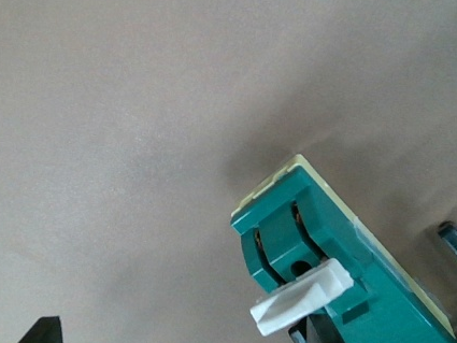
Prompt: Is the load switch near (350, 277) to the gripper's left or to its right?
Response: I'm going with right.

